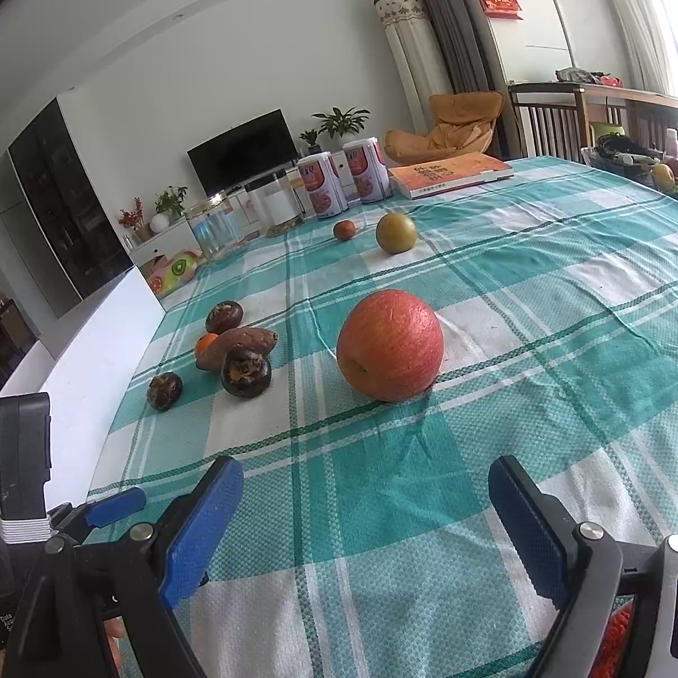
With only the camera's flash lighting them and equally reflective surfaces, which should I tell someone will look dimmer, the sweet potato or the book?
The book.

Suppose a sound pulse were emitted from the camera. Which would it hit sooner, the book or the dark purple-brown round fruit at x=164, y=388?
The dark purple-brown round fruit.

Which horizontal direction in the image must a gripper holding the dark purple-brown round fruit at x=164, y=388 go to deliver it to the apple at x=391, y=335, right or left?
Right.

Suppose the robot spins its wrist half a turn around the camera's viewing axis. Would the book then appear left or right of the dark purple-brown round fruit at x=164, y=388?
Left.

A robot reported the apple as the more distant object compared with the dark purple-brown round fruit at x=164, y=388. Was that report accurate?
No.

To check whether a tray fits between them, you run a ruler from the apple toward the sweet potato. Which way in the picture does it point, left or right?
Left.

